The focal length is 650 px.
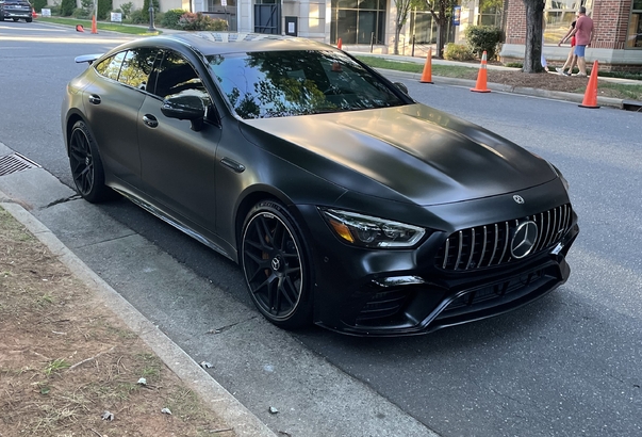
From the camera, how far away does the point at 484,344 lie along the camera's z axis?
12.4ft

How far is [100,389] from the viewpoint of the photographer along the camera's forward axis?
3062 millimetres

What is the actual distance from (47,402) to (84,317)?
912 millimetres

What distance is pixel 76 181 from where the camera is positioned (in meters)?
6.35

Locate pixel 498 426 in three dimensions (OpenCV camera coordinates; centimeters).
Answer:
(84, 98, 307)

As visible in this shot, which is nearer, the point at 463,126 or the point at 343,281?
the point at 343,281

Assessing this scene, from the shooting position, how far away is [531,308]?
4194mm

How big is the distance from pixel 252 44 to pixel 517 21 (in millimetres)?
19731

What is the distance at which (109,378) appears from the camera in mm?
3156

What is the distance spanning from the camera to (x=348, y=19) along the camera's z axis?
32625 mm

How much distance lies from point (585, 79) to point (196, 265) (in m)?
14.0

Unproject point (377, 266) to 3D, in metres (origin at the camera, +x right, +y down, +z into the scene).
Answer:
(0.29, 0.25, 3.34)

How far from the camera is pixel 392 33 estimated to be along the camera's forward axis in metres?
33.3

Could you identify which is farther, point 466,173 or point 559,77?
point 559,77

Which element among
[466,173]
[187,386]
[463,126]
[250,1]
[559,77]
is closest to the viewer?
[187,386]

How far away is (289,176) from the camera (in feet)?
12.2

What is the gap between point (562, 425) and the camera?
3069 millimetres

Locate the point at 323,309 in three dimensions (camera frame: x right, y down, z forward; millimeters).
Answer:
(12, 501, 3588)

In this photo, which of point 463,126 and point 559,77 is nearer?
point 463,126

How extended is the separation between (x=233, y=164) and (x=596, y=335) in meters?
2.43

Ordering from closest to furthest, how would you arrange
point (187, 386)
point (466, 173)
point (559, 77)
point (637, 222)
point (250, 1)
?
point (187, 386) < point (466, 173) < point (637, 222) < point (559, 77) < point (250, 1)

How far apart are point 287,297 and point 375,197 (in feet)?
2.72

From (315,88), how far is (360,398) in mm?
2426
